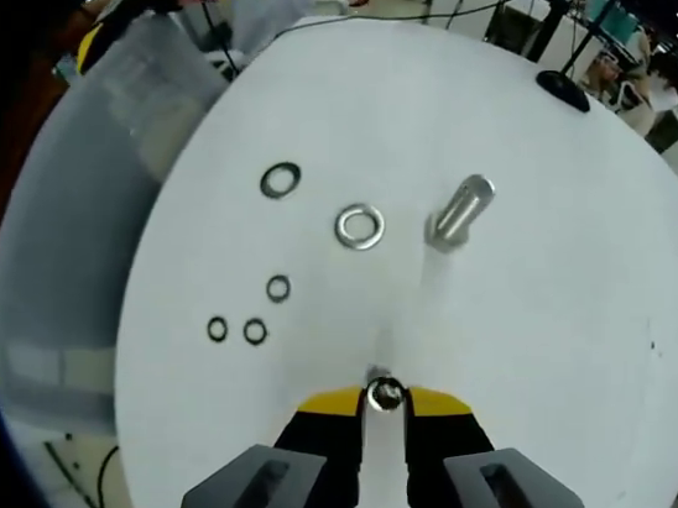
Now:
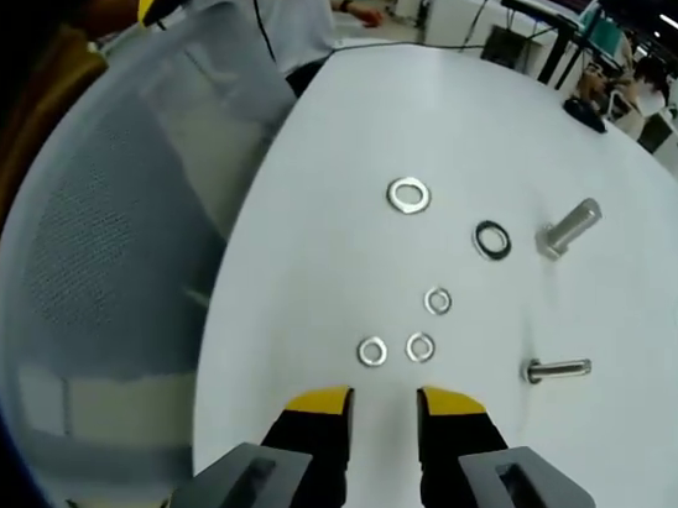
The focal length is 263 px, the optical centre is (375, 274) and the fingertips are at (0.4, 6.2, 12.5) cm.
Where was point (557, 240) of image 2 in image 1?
[450, 228]
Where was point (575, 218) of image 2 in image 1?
[464, 200]
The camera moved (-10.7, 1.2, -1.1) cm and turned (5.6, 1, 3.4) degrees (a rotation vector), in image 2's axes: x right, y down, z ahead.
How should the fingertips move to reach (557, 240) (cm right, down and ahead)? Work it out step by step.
In image 1: (450, 228)
Lens distortion: too large to triangulate
Depth by eye ≈ 17.7 cm
Right of the camera ≈ 14.9 cm
Down from the camera ≈ -2.8 cm
Offset = (right, down, depth) − fingertips = (14.9, -2.8, 17.7) − (0.4, 6.2, 12.5) = (14.5, -9.0, 5.2) cm
Would closing now pinch that exact spot? no
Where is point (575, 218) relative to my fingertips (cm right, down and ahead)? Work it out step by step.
In image 1: (464, 200)
Lens distortion: too large to triangulate
Depth by eye ≈ 15.1 cm
Right of the camera ≈ 14.9 cm
Down from the camera ≈ -4.2 cm
Offset = (right, down, depth) − fingertips = (14.9, -4.2, 15.1) − (0.4, 6.2, 12.5) = (14.5, -10.4, 2.6) cm
Would closing now pinch that exact spot? no
